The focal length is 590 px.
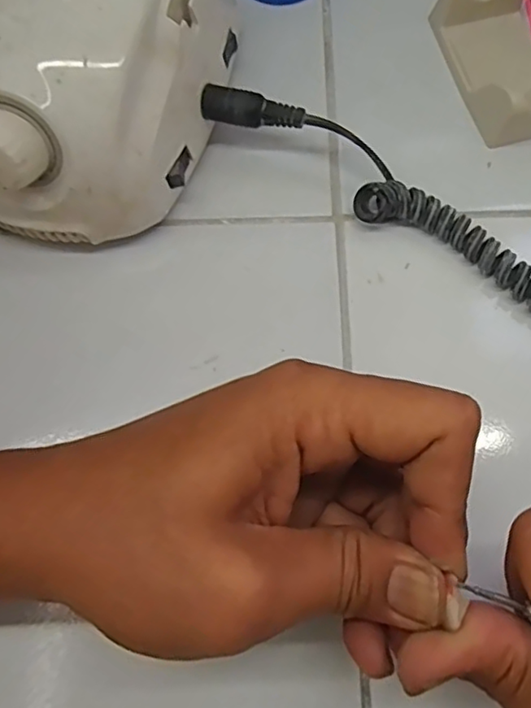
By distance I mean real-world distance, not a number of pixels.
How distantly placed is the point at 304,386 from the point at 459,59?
217 mm

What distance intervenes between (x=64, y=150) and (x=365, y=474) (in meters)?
0.16

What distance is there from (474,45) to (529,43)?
3.0cm

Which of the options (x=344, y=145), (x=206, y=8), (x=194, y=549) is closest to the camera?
(x=194, y=549)

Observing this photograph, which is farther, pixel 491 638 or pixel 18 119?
pixel 18 119

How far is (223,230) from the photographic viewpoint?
0.28 meters

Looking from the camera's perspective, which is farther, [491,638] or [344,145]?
[344,145]

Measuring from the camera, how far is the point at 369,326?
0.853 feet

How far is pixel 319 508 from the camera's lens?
0.21m

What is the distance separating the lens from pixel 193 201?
0.923 feet

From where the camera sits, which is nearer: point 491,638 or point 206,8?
point 491,638

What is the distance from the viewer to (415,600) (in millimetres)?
173

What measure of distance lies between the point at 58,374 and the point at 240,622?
0.19 meters

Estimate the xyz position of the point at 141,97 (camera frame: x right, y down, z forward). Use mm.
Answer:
(-48, -100, 227)

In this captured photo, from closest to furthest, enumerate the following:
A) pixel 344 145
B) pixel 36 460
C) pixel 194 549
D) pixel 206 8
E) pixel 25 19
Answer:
1. pixel 194 549
2. pixel 36 460
3. pixel 25 19
4. pixel 206 8
5. pixel 344 145

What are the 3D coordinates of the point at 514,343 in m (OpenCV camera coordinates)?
(0.110, -0.005, 0.254)

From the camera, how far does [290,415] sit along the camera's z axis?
173 millimetres

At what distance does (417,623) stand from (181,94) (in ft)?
0.69

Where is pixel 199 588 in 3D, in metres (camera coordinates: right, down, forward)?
(-0.016, 0.058, 0.160)

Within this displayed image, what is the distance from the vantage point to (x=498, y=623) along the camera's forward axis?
0.559 ft

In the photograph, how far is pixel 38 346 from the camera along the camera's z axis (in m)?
0.30

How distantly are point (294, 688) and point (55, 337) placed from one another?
0.608 ft

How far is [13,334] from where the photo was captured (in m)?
0.30
